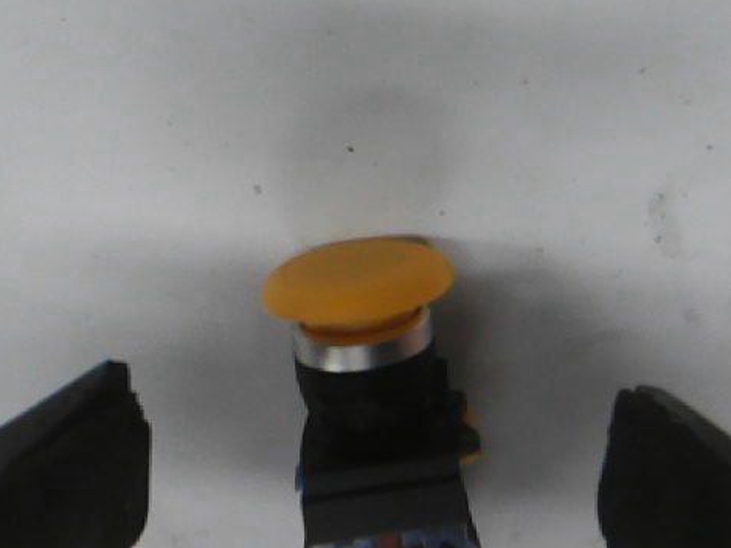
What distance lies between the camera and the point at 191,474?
181 millimetres

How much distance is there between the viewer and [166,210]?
169 mm

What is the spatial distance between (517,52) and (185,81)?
72 millimetres

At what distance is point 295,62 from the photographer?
0.534ft

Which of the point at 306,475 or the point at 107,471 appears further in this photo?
the point at 306,475

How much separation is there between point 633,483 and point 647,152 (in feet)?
0.29

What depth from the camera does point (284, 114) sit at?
16.5cm

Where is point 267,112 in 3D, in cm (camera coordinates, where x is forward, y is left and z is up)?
(16.5, 2.1, 3.5)

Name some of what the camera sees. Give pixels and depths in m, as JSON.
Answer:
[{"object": "button", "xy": [370, 446], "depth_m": 0.154}]

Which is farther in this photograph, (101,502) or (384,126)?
(384,126)

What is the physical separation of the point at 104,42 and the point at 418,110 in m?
0.07

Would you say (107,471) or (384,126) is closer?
(107,471)

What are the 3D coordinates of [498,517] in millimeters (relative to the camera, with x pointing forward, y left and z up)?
(186, -32, -59)

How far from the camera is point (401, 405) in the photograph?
151mm

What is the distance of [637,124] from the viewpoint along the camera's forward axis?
0.17 m

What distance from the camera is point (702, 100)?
0.17 metres

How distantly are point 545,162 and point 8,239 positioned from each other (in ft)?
0.39

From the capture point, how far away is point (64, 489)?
0.300 feet
